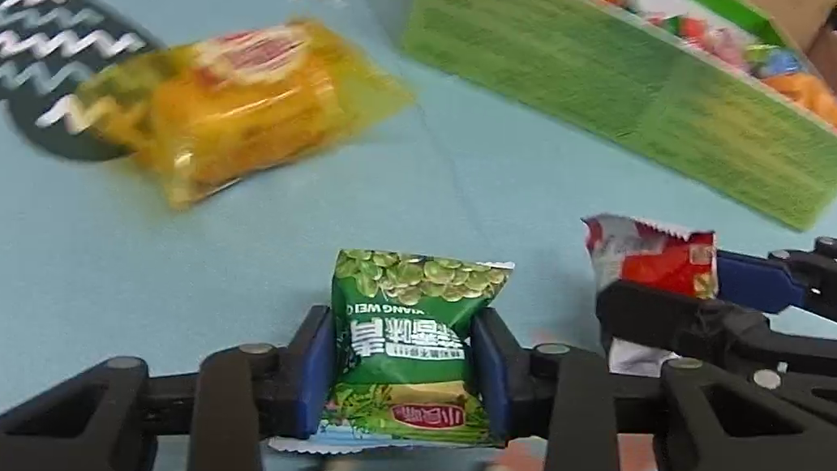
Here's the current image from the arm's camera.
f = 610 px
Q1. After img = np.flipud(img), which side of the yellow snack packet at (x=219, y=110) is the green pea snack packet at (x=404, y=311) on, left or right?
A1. Right.

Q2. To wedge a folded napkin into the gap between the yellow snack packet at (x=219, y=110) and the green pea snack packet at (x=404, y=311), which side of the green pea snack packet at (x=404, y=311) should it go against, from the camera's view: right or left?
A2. Left.

